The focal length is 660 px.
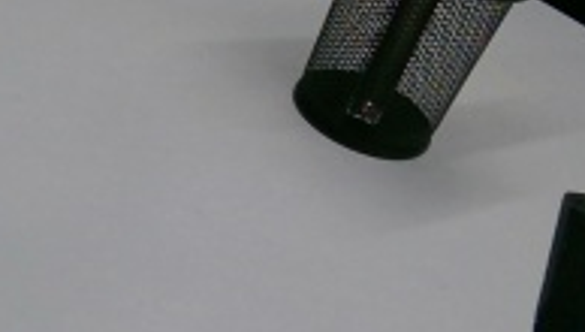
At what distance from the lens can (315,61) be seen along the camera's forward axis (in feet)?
1.221

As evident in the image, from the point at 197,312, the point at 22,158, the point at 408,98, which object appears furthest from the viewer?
the point at 408,98

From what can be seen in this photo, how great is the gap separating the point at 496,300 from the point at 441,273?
0.025 m

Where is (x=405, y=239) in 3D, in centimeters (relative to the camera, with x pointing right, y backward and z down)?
(5.1, -31.5, 3.5)

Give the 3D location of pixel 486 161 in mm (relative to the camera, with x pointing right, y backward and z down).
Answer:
(111, -410, -2)

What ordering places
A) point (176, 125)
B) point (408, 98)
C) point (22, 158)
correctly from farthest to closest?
point (408, 98) > point (176, 125) > point (22, 158)

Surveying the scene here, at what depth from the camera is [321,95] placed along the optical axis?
0.365 meters

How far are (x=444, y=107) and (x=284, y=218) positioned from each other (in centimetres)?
12.2

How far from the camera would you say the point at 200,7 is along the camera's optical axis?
0.449 m

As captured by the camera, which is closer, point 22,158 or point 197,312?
point 197,312

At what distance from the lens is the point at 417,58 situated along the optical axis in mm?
338

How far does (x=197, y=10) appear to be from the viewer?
1.448ft

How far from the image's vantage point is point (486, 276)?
31.6 cm

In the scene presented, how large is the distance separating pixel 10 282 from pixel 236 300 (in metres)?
0.083

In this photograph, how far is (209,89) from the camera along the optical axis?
1.196 feet

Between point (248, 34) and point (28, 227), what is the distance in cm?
24.3

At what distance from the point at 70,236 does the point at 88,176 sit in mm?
39

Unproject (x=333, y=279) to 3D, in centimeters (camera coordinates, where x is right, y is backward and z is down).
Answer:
(1.6, -27.4, 4.7)

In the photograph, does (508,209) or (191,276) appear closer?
(191,276)

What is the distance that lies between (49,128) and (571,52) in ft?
1.657

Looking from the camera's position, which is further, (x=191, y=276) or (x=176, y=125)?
(x=176, y=125)

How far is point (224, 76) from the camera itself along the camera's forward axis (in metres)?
0.381

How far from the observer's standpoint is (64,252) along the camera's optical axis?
0.754 feet
